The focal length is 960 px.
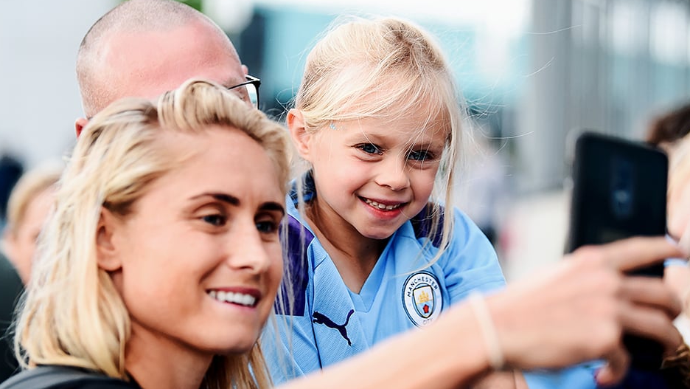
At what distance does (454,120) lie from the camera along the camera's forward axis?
8.90 feet

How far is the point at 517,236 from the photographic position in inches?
464

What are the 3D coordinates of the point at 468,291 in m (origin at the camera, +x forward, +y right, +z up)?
(2.60, 0.33, -0.26)

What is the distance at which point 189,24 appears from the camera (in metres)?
2.75

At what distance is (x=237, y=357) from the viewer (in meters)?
2.00

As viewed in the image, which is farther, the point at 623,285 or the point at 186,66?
the point at 186,66

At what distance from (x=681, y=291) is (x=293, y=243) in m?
1.38

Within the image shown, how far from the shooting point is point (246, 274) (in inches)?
66.3

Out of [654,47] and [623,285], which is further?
[654,47]

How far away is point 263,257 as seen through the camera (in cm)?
168

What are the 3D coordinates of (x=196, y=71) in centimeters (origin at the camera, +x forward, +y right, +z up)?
(264, -41, 34)

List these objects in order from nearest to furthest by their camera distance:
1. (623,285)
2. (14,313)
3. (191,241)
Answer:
(623,285) → (191,241) → (14,313)

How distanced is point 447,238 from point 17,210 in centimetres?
254

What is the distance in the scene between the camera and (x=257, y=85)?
2.77m

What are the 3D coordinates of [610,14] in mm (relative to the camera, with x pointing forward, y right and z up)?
(10751, 2975, 2013)

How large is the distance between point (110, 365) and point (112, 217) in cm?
27

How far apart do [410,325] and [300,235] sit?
37 cm

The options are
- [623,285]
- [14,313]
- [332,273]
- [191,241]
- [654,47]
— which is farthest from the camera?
[654,47]

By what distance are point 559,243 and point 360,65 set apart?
26.4 ft

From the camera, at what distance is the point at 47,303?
1.77 metres

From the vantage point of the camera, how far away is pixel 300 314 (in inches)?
89.4

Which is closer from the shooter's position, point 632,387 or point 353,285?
point 632,387

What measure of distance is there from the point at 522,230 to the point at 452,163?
9.35m
